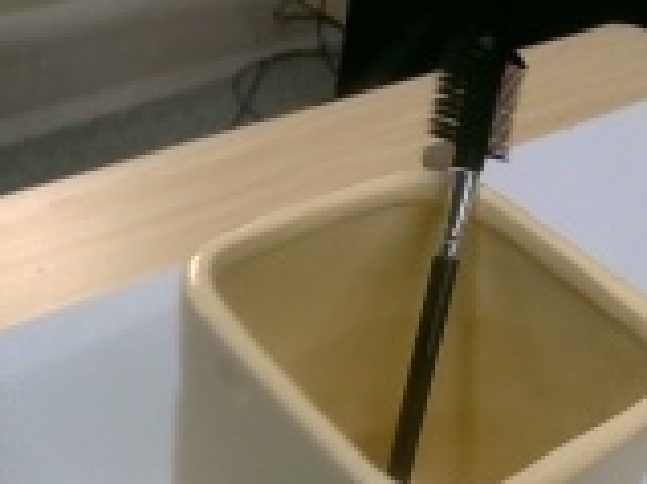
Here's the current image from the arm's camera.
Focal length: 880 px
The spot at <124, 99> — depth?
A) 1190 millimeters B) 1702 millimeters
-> B) 1702 millimeters
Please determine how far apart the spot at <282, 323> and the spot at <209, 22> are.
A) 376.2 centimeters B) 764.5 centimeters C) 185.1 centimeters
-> C) 185.1 centimeters
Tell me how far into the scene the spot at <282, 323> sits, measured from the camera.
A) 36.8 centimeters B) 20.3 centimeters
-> B) 20.3 centimeters
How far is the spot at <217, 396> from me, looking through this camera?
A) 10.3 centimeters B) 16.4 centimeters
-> B) 16.4 centimeters
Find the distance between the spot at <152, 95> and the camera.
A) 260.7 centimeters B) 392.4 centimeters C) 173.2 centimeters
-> C) 173.2 centimeters
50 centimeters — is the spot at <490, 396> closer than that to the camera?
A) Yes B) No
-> A) Yes
